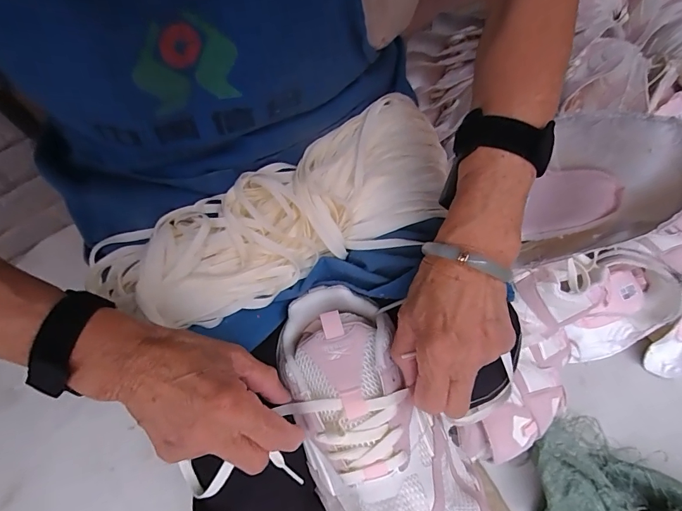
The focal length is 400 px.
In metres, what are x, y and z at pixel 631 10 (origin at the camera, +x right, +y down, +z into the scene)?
(0.508, -0.428, 0.673)

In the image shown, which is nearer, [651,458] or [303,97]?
[303,97]

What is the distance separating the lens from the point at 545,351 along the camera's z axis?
54.9 centimetres

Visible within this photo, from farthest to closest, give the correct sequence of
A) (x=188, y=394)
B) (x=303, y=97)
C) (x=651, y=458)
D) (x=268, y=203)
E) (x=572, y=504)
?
(x=651, y=458) → (x=572, y=504) → (x=268, y=203) → (x=303, y=97) → (x=188, y=394)

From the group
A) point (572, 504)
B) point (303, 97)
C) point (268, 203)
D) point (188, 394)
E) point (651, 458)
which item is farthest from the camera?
point (651, 458)

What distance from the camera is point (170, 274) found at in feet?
1.066

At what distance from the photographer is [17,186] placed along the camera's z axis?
672mm

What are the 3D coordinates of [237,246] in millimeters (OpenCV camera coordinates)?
(-88, -8, 341)

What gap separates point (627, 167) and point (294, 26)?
0.978 ft

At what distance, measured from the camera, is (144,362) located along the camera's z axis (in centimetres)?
25.6

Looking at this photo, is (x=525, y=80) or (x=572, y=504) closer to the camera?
(x=525, y=80)

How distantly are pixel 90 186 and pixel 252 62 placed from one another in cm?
22.0

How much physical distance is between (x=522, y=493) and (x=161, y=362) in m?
0.626

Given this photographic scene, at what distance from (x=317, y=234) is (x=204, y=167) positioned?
0.362 ft

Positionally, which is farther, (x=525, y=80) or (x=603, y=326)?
(x=603, y=326)

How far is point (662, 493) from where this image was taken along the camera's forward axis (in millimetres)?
578

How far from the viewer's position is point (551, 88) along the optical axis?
25.8 cm

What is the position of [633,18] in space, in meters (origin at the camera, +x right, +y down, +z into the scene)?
(0.508, -0.412, 0.668)

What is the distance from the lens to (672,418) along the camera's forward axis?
0.660 metres

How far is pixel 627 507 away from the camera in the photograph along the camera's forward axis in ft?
1.785

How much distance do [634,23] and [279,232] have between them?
74.9 cm

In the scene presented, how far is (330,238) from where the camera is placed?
0.358 meters

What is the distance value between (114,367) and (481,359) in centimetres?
23.3
